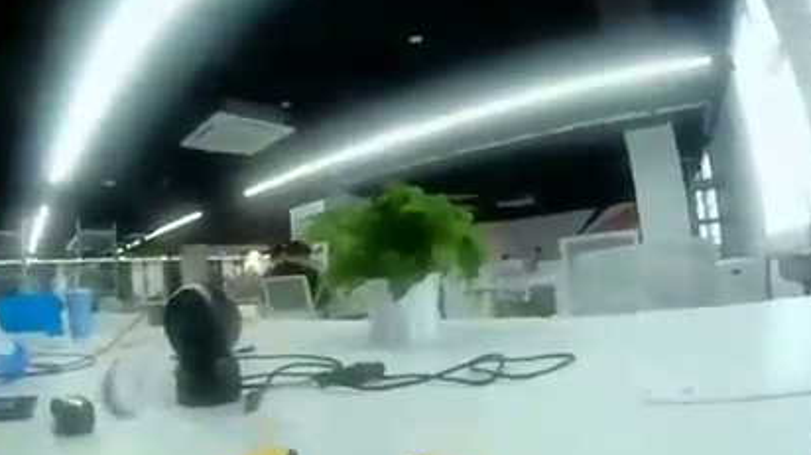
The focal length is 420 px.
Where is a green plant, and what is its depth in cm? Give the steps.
Position in the image: (402, 235)
Edges: (328, 258), (473, 220)
Size in pixels = sqrt((473 - 328)^2 + (258 - 220)^2) = 150 px
Physical size ≈ 28.0 cm
Depth = focal length * physical size / size in pixels = 420 * 28.0 / 150 = 78.4 cm
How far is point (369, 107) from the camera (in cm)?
363.3
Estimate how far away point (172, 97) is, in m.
3.053
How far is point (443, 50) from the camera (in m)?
2.847
